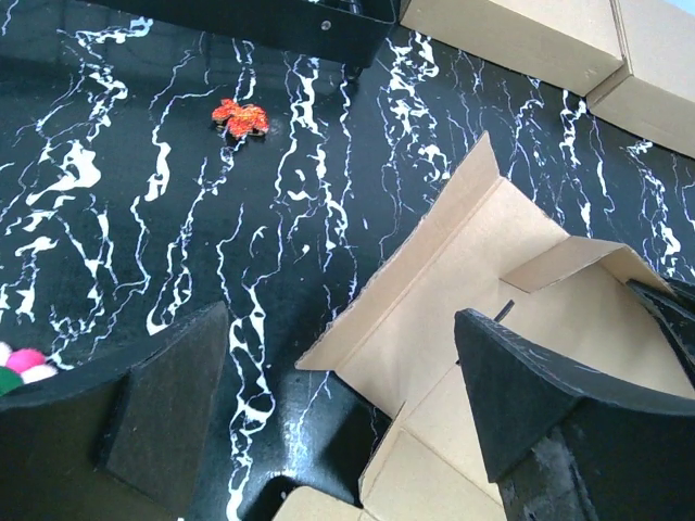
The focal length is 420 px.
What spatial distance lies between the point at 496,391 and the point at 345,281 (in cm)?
23.3

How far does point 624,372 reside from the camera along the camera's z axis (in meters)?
0.286

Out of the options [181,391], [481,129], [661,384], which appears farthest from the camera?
[481,129]

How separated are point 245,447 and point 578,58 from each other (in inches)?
21.04

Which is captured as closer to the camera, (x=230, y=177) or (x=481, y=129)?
(x=230, y=177)

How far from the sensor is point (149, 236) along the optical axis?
0.994 feet

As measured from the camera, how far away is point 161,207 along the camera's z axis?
31.3 centimetres

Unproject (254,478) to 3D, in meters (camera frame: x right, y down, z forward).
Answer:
(-0.061, 0.138, 0.271)

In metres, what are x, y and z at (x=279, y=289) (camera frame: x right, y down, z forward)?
(-0.052, 0.019, 0.321)

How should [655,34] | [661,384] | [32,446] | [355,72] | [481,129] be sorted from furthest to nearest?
[655,34] > [481,129] > [355,72] > [661,384] > [32,446]

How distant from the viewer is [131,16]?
36.2 cm

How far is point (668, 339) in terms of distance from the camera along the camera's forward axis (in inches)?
10.23

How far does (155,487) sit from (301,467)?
0.206 m

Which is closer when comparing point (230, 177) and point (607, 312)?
point (607, 312)

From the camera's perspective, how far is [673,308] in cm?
23.0

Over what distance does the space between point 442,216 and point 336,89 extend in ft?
0.705

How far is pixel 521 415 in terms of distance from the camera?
3.84 inches

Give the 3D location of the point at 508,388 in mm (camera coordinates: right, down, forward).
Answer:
(40, 31, 105)

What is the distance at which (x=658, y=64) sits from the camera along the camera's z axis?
503mm

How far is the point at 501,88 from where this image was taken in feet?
1.609

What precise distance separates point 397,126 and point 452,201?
18.9cm

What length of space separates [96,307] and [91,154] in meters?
0.118

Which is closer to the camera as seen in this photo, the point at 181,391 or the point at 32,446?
the point at 32,446
